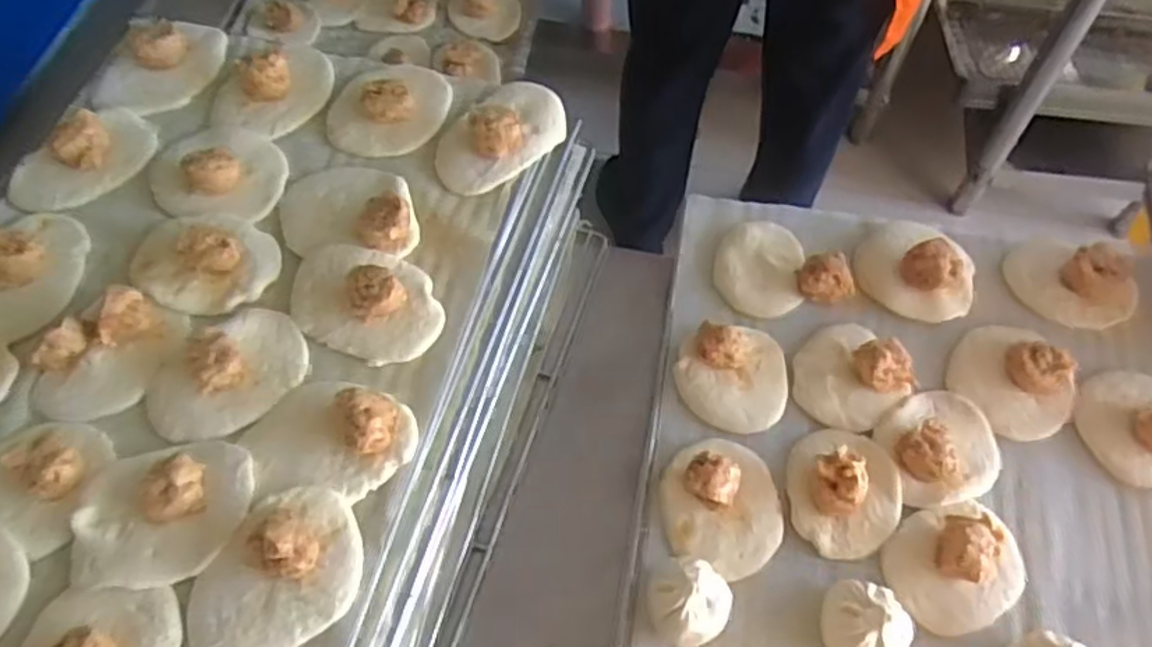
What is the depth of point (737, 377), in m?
0.586
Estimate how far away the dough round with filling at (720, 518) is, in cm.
55.8
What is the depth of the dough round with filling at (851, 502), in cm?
56.1
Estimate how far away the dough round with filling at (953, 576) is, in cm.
53.7
